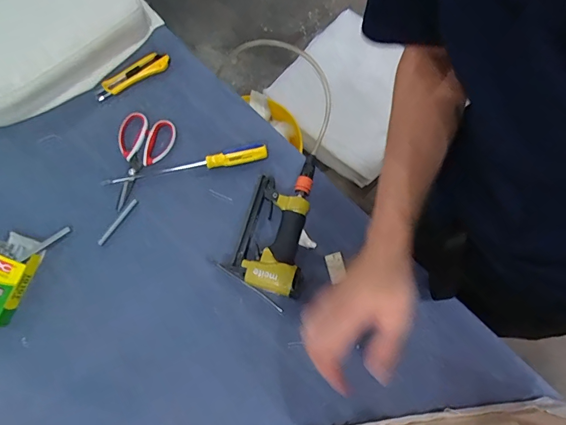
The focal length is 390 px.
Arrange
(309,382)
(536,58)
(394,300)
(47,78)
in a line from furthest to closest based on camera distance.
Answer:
(47,78) → (309,382) → (394,300) → (536,58)

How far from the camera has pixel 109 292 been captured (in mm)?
692

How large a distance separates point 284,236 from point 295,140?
64.7 centimetres

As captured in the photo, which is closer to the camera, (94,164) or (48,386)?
(48,386)

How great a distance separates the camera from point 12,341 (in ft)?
2.147

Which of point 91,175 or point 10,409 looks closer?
point 10,409

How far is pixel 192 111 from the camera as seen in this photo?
2.558 feet

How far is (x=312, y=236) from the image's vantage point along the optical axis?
0.711 meters

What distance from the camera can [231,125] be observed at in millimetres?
754

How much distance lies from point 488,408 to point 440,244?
30.7cm

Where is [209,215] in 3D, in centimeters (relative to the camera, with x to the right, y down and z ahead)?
(-13.6, 0.5, 72.5)

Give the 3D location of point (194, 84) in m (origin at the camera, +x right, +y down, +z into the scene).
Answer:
(-0.182, -0.263, 0.813)

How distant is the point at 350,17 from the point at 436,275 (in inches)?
56.48

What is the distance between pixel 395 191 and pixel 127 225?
1.652 feet

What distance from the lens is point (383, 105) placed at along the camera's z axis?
1568mm

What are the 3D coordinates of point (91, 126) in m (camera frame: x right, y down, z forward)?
(-0.384, -0.173, 0.788)

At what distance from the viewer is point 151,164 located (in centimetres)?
74.0

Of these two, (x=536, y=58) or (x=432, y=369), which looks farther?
(x=432, y=369)

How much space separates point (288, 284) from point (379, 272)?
0.871ft

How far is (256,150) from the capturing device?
2.393 ft

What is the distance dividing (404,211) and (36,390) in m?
0.657

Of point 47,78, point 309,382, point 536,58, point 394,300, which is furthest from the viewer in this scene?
point 47,78

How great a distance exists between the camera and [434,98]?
1.415ft
